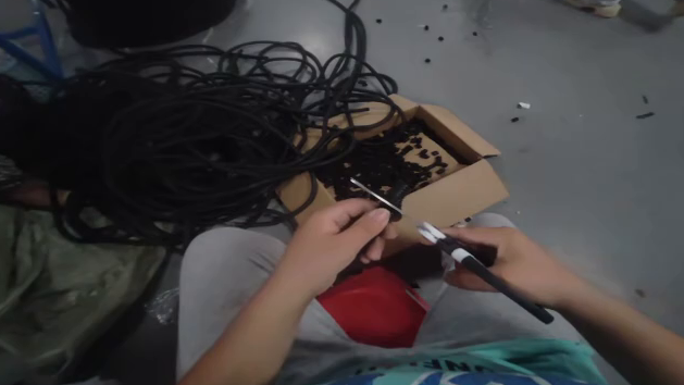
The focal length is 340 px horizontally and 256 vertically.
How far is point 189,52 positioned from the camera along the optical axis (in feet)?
4.748

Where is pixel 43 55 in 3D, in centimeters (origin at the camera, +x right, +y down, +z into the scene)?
(-113.4, -69.4, 132.8)

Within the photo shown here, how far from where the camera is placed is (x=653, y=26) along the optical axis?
1236 mm

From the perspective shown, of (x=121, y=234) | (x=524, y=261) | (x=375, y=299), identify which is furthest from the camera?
(x=121, y=234)

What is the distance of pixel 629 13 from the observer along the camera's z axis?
1.243 m

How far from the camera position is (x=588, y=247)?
984 millimetres

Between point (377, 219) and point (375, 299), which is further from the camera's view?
point (375, 299)

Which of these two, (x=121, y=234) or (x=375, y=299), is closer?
(x=375, y=299)

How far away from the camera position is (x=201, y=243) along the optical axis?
0.488 meters

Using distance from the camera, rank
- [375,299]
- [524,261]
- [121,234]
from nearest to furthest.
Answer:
[524,261] < [375,299] < [121,234]

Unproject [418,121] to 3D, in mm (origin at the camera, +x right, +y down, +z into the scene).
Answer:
(253, -309, 1094)

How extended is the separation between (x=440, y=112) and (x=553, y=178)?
0.460 metres

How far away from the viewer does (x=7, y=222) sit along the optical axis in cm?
88.7

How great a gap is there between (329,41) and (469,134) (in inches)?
31.40

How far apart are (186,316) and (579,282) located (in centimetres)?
41.6

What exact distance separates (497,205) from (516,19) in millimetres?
1074

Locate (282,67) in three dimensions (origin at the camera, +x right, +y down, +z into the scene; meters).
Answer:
(-0.231, -0.642, 1.293)

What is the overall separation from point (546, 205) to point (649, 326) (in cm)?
90.5

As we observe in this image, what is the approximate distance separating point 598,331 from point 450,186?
74.6cm

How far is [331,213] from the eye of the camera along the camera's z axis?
26.9 centimetres

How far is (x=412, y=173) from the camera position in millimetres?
1039

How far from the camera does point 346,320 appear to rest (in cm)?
49.4
